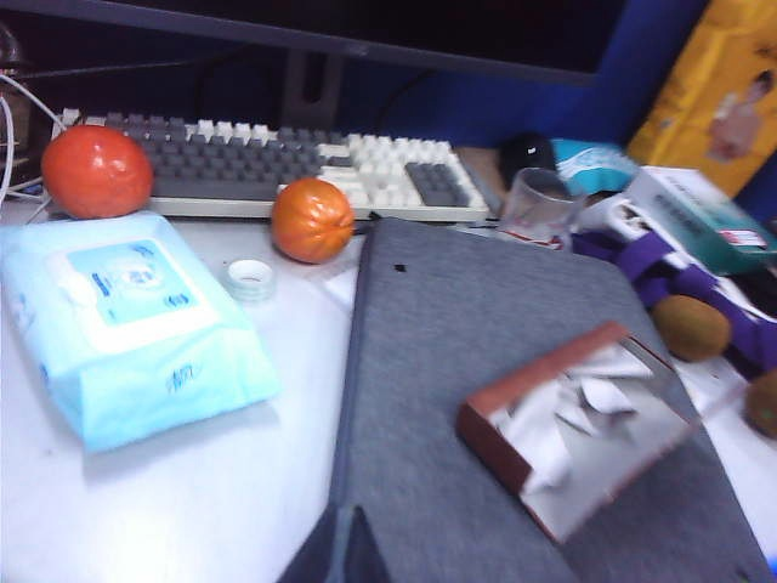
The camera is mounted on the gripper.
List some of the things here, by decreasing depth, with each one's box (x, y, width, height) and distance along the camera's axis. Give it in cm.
- yellow bag: [628, 0, 149, 197], 76.5 cm
- blue wet wipes pack: [551, 138, 88, 56], 74.3 cm
- black computer monitor: [0, 0, 626, 126], 59.4 cm
- green white box: [624, 166, 153, 110], 58.9 cm
- clear plastic cup: [498, 168, 87, 81], 58.1 cm
- gray white keyboard: [62, 109, 427, 113], 54.3 cm
- brown kiwi: [652, 295, 79, 67], 52.0 cm
- red tomato: [272, 179, 83, 85], 48.9 cm
- white tape roll: [225, 260, 51, 42], 46.9 cm
- gray laptop sleeve: [330, 219, 441, 364], 46.2 cm
- red tomato: [41, 125, 112, 94], 41.9 cm
- brown open box: [456, 322, 242, 220], 36.9 cm
- blue wet wipes pack: [0, 211, 279, 240], 34.8 cm

